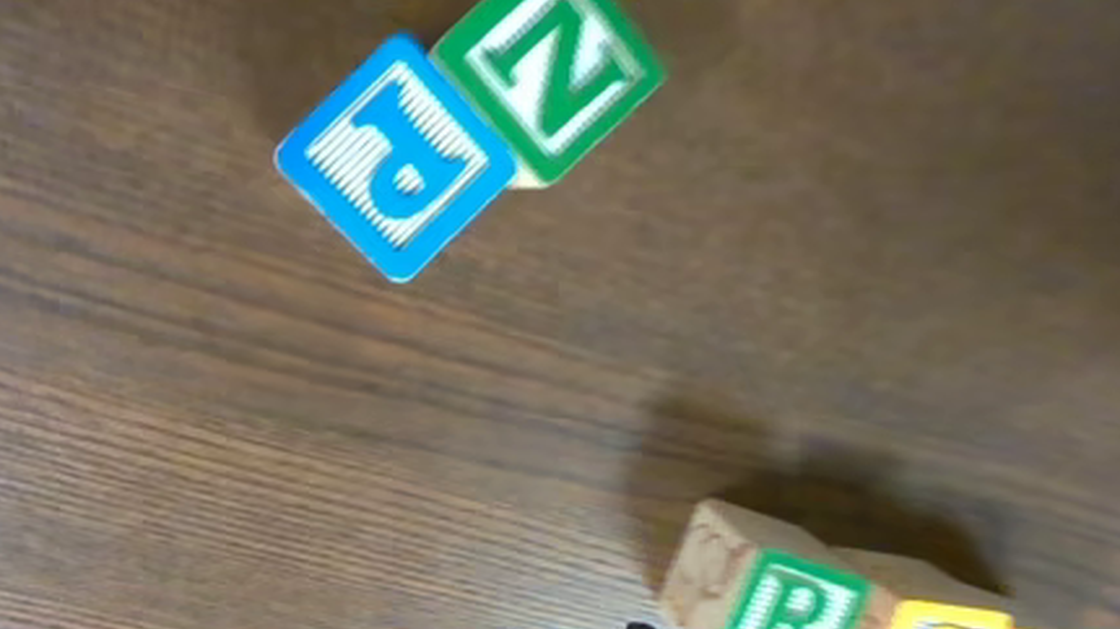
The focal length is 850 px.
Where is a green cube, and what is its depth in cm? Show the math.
Location: (549, 61)
Opposite edges: (482, 112), (621, 10)
Size in the image = √((621 − 482)² + (112 − 10)²) = 172 px
Real size ≈ 2.9 cm
Distance = focal length × real size / size in the image = 850 × 2.9 / 172 = 14.3 cm
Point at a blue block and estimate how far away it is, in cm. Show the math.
Location: (393, 157)
Opposite edges: (333, 92), (466, 224)
Size in the image = √((466 − 333)² + (224 − 92)²) = 187 px
Real size ≈ 3.0 cm
Distance = focal length × real size / size in the image = 850 × 3.0 / 187 = 13.6 cm
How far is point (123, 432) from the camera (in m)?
0.17
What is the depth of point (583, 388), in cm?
18.8
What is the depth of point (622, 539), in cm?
19.9
